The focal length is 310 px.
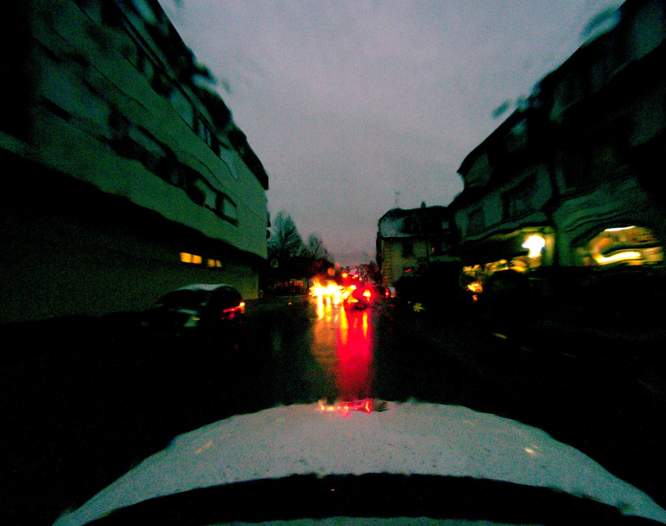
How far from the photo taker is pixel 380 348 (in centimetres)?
730

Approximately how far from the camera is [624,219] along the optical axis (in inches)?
363

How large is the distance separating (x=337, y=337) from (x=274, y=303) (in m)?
21.9

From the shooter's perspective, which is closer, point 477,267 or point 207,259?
point 207,259

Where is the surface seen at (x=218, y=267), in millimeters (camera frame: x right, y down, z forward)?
(-6405, 297, 18470)

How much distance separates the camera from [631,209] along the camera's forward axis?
9.02 m

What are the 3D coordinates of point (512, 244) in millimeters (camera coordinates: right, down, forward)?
(9295, -939, 15535)

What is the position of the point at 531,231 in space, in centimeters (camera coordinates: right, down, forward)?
(920, -146, 1386)

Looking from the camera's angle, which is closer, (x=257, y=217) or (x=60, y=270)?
(x=60, y=270)

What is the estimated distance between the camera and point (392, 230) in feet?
114

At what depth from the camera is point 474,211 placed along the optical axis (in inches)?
785

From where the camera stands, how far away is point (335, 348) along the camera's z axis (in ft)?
24.1

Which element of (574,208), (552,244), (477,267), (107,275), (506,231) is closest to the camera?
(107,275)

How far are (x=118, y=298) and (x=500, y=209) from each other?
17485 millimetres

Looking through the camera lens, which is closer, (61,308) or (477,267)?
(61,308)

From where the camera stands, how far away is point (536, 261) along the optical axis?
14.5 meters

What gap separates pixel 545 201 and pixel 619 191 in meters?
3.58

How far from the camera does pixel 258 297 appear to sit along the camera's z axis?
86.0ft

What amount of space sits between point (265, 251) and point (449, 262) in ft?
60.9

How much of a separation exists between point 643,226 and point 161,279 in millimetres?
16253

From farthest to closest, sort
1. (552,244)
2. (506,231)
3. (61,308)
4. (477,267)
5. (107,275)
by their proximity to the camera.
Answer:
(477,267) → (506,231) → (552,244) → (107,275) → (61,308)

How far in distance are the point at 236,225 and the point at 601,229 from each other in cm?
1745

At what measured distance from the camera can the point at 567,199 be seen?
11.7 meters
